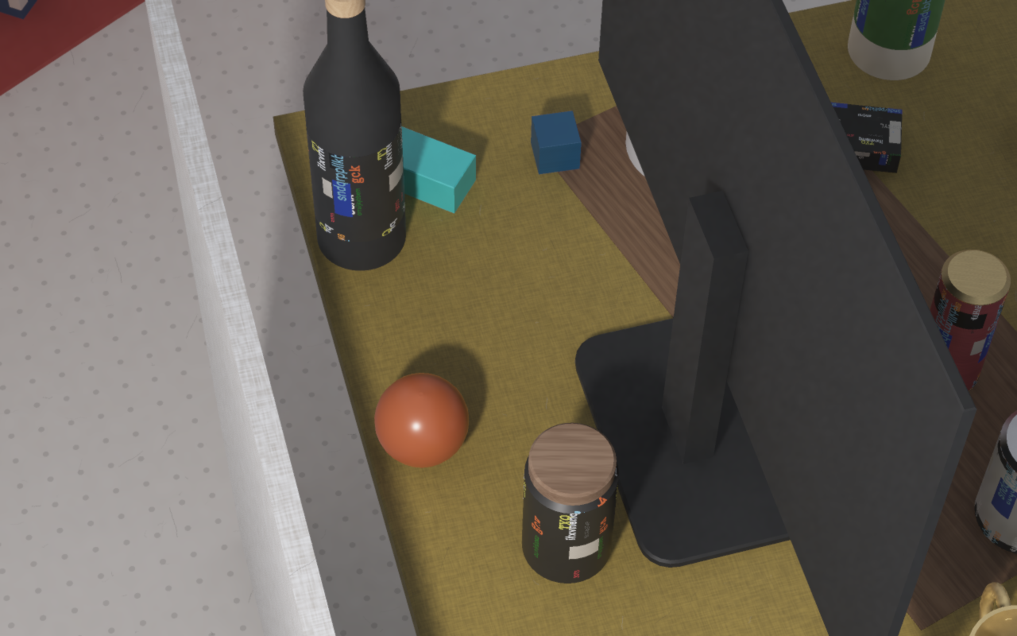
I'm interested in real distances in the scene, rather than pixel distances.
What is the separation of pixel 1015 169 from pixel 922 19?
15.4cm

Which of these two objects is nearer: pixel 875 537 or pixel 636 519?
pixel 875 537

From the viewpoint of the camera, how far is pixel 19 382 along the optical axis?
2.635m

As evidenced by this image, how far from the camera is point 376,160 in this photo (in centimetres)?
172.0

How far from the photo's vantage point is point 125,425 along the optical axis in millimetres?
2602

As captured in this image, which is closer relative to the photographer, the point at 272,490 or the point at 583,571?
the point at 272,490

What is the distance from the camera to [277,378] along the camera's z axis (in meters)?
2.643

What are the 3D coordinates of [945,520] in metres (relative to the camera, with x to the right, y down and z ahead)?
(0.341, 0.158, 1.697)

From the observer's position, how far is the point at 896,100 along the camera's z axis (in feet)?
6.390

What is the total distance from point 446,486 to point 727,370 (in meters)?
0.249

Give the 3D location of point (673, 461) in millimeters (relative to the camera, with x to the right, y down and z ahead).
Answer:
(130, 113, 1713)

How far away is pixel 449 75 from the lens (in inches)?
115.37

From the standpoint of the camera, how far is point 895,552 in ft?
4.360

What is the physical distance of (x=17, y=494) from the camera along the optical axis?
2545 mm

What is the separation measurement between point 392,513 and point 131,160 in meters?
1.263

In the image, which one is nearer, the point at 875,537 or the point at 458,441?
the point at 875,537

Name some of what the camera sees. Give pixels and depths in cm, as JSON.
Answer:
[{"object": "can", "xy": [970, 308], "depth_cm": 166.2}, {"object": "cube", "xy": [555, 142], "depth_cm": 186.6}]

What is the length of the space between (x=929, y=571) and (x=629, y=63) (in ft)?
1.506
